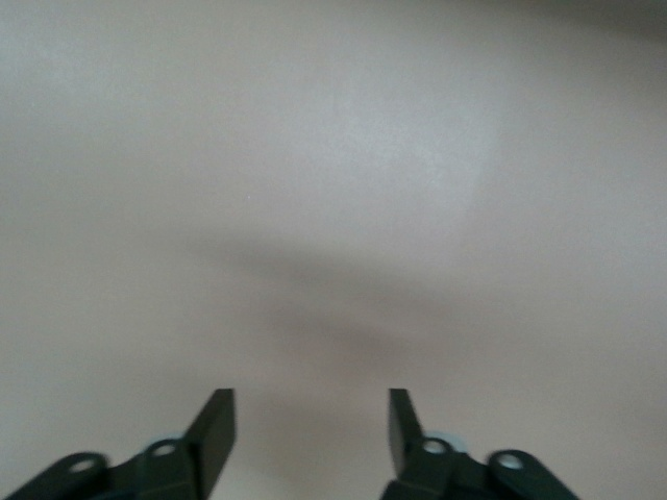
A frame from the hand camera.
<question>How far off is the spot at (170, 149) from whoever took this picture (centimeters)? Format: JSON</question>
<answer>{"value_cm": 49.8}</answer>
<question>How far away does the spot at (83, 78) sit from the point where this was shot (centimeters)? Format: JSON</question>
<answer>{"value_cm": 49.2}</answer>
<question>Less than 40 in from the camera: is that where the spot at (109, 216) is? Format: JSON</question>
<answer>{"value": true}</answer>
